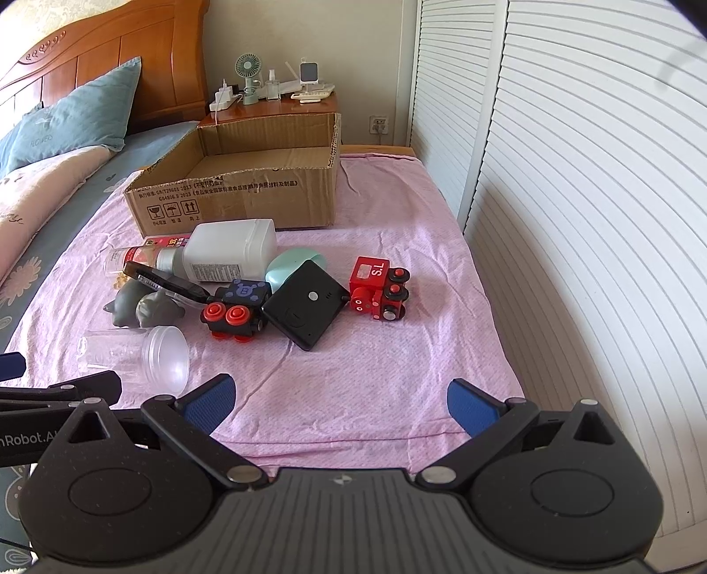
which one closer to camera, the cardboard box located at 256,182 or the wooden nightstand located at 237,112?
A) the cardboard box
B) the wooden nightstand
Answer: A
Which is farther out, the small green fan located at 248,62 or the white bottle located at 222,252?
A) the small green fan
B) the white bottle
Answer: A
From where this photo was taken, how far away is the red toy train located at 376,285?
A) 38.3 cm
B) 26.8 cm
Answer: B
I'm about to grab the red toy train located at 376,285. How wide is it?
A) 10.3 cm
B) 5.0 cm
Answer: B
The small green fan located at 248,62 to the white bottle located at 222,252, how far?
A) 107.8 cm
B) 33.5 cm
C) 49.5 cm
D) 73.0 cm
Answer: A
